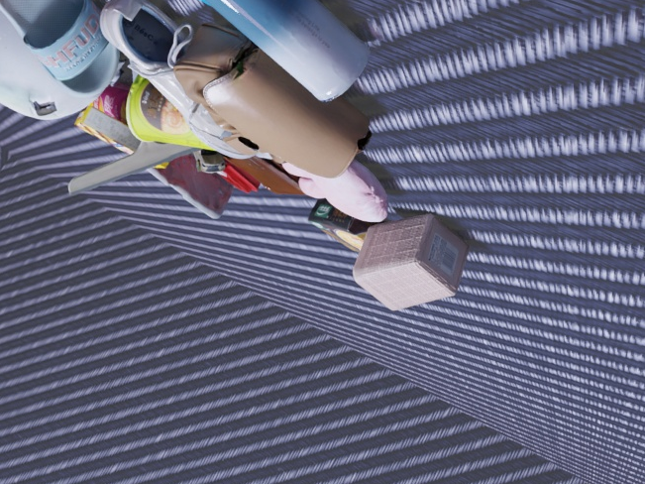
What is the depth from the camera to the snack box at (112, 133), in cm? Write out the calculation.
Edges: (79, 113), (138, 149)
Physical size across the line of sight ≈ 10.0 cm
Size in pixels = √((138 − 79)² + (149 − 113)²) = 69 px
Focal length ≈ 910 px
Distance = focal length × physical size ÷ size in pixels = 910 × 10.0 ÷ 69 = 131.9 cm
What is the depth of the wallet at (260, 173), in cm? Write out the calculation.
Edges: (226, 158), (303, 194)
Physical size across the line of sight ≈ 12.5 cm
Size in pixels = √((303 − 226)² + (194 − 158)²) = 85 px
Distance = focal length × physical size ÷ size in pixels = 910 × 12.5 ÷ 85 = 133.8 cm
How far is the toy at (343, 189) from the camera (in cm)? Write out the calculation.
Edges: (282, 163), (387, 216)
Physical size across the line of sight ≈ 14.7 cm
Size in pixels = √((387 − 282)² + (216 − 163)²) = 118 px
Distance = focal length × physical size ÷ size in pixels = 910 × 14.7 ÷ 118 = 113.4 cm
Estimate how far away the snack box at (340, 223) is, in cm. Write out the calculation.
Edges: (310, 211), (365, 238)
Physical size across the line of sight ≈ 8.8 cm
Size in pixels = √((365 − 310)² + (238 − 211)²) = 61 px
Distance = focal length × physical size ÷ size in pixels = 910 × 8.8 ÷ 61 = 131.3 cm
